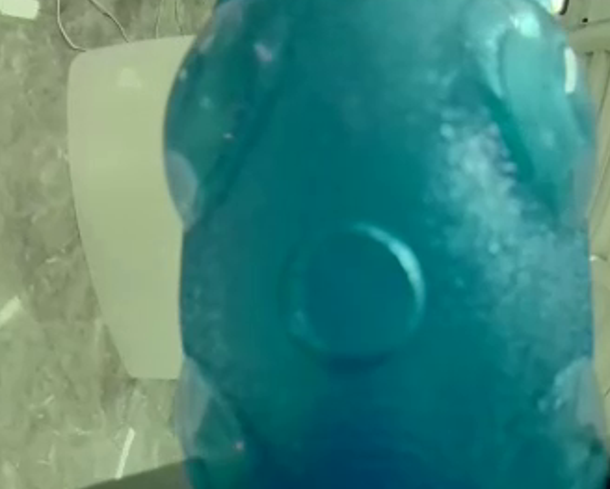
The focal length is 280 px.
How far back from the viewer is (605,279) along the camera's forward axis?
113.4 centimetres

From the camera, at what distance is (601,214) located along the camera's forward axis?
129.6 cm

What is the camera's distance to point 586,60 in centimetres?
146.6

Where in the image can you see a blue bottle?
(384, 287)

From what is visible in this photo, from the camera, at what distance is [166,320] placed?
1291 millimetres

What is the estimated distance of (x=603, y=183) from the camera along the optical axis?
1.303 metres
